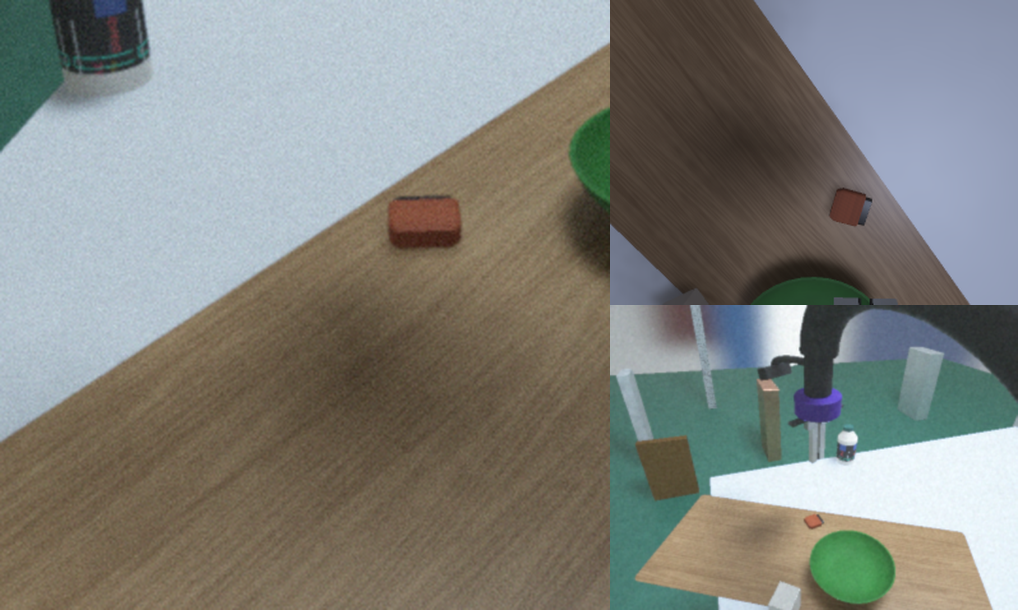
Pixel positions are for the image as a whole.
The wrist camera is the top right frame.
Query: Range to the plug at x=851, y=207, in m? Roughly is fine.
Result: Roughly 0.32 m
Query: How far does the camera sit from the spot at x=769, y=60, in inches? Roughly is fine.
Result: Roughly 12 in
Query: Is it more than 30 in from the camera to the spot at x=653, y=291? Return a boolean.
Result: False
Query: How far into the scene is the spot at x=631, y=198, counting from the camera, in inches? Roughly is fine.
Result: Roughly 14 in
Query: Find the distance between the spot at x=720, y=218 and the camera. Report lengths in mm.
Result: Roughly 342 mm
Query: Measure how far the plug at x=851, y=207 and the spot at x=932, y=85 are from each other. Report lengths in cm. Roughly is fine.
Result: Roughly 14 cm
